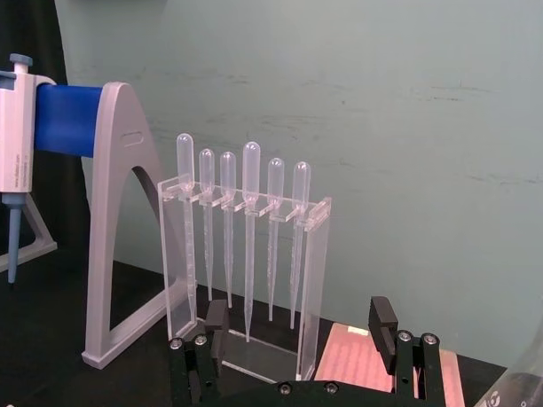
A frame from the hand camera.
Is the spot at pixel (464,137) farther from the camera than the spot at pixel (145,392)?
1. No
2. Yes
2
For the log: distance between the spot at pixel (131,258) and the spot at pixel (464,137)?
1. 832 mm
2. 1428 mm
3. 485 mm
1
which one closer to camera, the spot at pixel (466,397) or the spot at pixel (491,132)?
1. the spot at pixel (491,132)
2. the spot at pixel (466,397)
2
Which is closer to where the photo was taken from, the spot at pixel (64,123) or the spot at pixel (9,327)?
1. the spot at pixel (9,327)
2. the spot at pixel (64,123)
2
What's the distance to the spot at pixel (131,258) from the camera position?
1. 946 mm
2. 574 mm
1
If you measured straight from the spot at pixel (9,327) to the spot at pixel (466,397) with a ruler, what would you get?
1. 70 mm
2. 135 mm
3. 262 mm
4. 507 mm
4
Estimate the true distance between the spot at pixel (491,132) and the spot at pixel (64,123).
1. 599 mm
2. 985 mm
1
